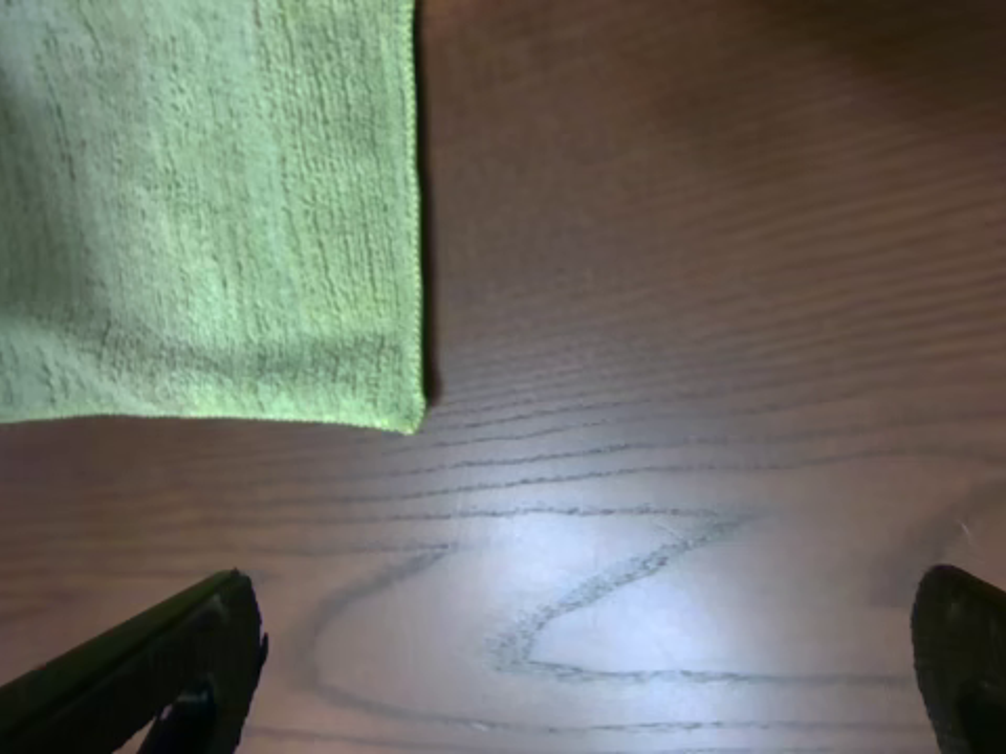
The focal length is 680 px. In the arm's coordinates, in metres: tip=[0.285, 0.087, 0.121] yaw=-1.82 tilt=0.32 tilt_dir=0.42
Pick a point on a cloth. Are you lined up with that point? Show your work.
Cloth: at (166, 181)
Going straight down, the gripper lands at: (660, 407)
Gap right in the image ≈ -0.178 m
Gap up in the image ≈ 0.075 m
Image right, in the arm's axes = (cos(yaw), sin(yaw)) = (cos(-1.82), sin(-1.82)) = (-0.247, -0.969)
Image up, in the arm's axes = (-sin(yaw), cos(yaw)) = (0.969, -0.247)
Move = gap right · image right + gap up · image up = -0.178 · (-0.247, -0.969) + 0.075 · (0.969, -0.247) = (0.117, 0.154) m
Target = tip + move = (0.285, 0.087) + (0.117, 0.154) = (0.402, 0.241) m
Distance to move = √(0.117² + 0.154²) = 0.193 m
Lined up (within 0.02 m)? 0.193 ≥ 0.02, so no
